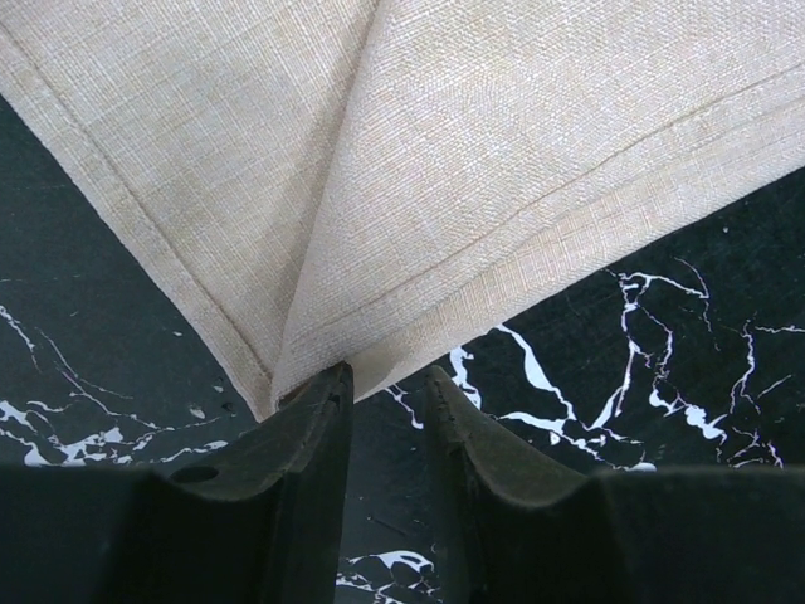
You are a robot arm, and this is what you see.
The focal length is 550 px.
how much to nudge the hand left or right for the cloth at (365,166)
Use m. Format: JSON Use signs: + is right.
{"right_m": -0.005}
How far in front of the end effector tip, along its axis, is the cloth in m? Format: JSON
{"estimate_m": 0.037}
